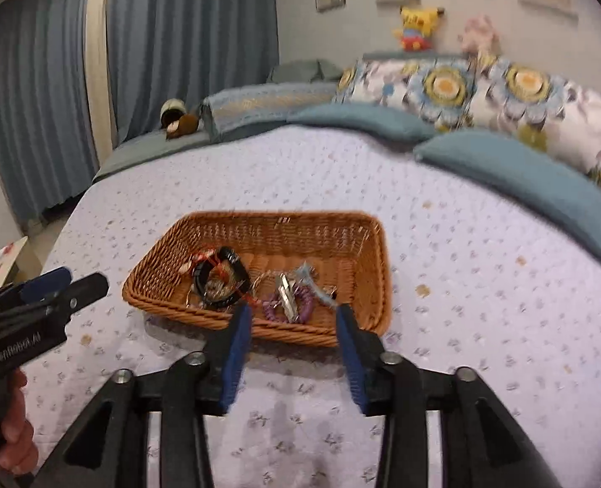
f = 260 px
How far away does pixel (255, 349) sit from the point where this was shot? 25 cm
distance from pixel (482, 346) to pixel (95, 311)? 49 cm
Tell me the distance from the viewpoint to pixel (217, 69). 181 cm
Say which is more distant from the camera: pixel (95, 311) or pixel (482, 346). pixel (95, 311)
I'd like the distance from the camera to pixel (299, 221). 34 cm
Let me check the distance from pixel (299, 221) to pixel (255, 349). 17 cm
